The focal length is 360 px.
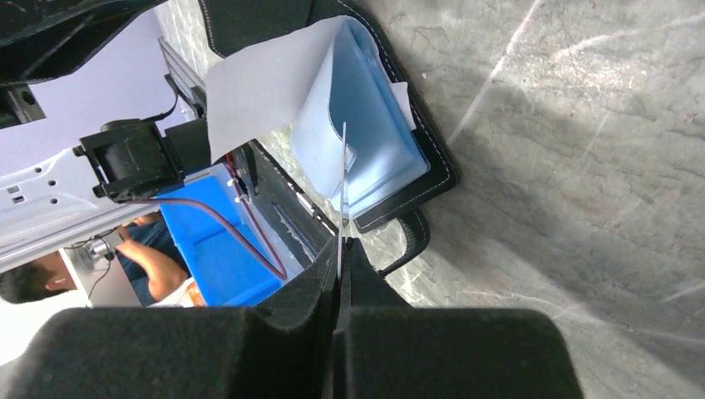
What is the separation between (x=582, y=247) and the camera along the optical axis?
11.0 centimetres

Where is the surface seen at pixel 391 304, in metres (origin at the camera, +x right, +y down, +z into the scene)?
(0.007, 0.024, 0.081)

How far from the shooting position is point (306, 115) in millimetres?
166

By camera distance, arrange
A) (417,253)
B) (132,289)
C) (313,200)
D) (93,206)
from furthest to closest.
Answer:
(132,289) > (93,206) > (313,200) > (417,253)

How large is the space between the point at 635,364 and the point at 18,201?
49.0cm

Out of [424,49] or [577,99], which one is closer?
[577,99]

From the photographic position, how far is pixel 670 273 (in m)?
0.092

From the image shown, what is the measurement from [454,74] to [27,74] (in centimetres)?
17.2

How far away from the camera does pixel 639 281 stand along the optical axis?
0.099 m

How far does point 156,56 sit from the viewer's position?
0.644m

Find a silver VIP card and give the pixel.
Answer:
[342,178]

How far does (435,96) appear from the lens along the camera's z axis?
5.35 inches

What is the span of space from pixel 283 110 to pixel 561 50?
118mm

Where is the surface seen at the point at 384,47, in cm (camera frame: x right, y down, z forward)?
(1.0, -6.0, 14.3)

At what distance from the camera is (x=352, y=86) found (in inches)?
5.75

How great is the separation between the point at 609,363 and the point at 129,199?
0.461 metres

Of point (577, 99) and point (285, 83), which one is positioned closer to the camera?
point (577, 99)

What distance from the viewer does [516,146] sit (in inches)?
4.52
